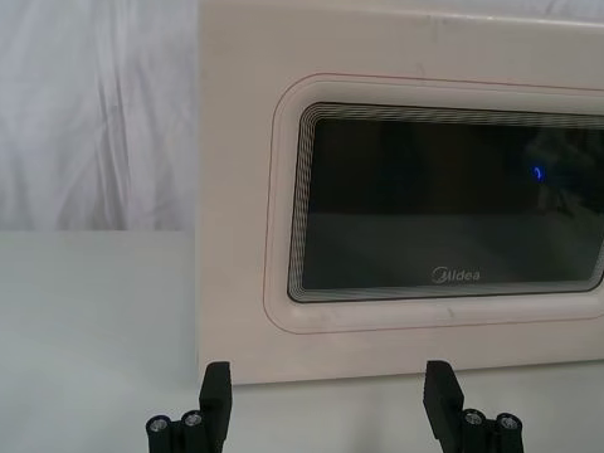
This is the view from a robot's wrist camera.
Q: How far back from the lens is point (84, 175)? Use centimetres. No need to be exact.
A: That's 61 centimetres.
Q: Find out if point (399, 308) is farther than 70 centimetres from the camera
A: no
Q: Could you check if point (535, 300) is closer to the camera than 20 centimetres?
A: no
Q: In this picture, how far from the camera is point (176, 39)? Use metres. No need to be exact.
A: Looks like 0.57 metres.
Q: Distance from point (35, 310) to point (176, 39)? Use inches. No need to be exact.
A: Around 13 inches, point to point.
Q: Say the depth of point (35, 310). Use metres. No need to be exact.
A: I'd say 0.42 metres.
